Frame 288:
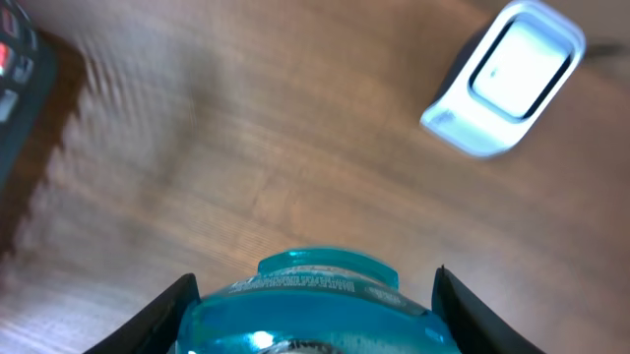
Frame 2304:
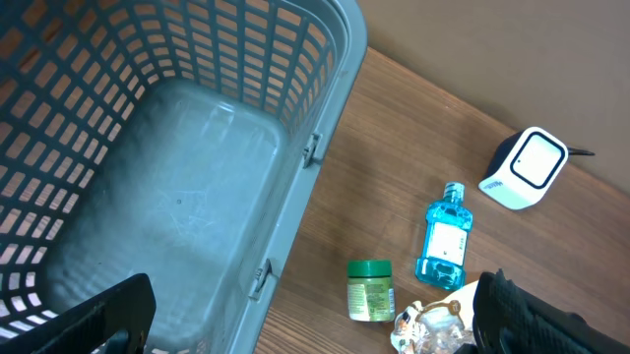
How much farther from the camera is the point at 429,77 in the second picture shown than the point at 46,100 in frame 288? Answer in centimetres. 31.4 cm
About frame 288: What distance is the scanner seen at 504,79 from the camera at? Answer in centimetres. About 30.1 cm
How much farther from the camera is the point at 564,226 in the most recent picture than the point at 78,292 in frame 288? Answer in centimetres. 28.6 cm
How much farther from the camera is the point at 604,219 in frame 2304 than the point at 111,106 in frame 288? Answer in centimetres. 29.2 cm
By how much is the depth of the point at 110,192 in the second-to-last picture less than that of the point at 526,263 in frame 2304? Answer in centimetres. 24.2 cm
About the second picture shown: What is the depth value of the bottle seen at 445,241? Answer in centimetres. About 51.2 cm
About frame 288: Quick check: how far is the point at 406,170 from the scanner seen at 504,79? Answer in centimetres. About 13.1 cm
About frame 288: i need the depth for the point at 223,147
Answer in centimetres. About 34.0 cm
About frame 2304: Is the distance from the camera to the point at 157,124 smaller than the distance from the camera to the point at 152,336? No
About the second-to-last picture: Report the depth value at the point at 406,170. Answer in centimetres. About 36.3 cm
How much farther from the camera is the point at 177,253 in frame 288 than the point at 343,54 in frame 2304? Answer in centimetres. 5.0 cm
